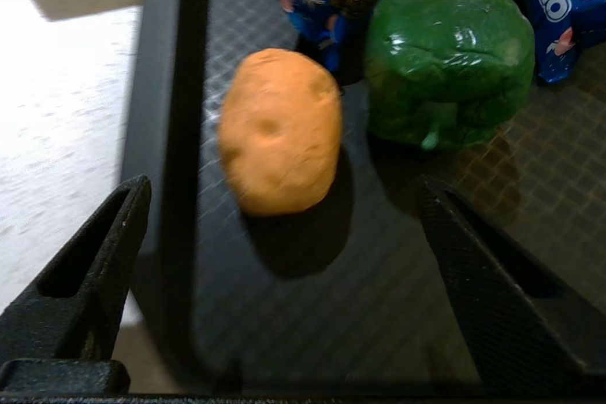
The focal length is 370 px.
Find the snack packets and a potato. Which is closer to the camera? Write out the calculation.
Snack packets: at (571, 22), depth ≈ 19.9 cm
Potato: at (281, 132), depth ≈ 16.3 cm
Depths: 16.3 < 19.9
Answer: potato
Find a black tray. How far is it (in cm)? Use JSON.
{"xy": [287, 311], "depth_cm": 19.0}
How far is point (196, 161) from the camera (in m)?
0.219
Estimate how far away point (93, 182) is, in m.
0.228
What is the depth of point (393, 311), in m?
0.187
